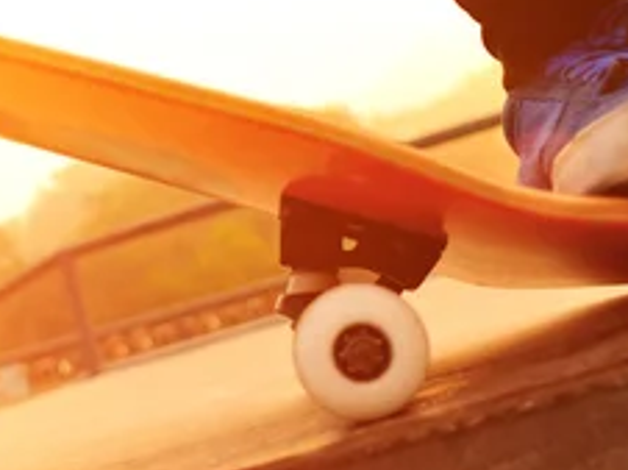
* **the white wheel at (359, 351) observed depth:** 22 inches.
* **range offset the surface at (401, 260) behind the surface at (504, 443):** 6 inches.
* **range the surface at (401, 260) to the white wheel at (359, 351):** 3 inches.
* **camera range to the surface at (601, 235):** 23 inches.
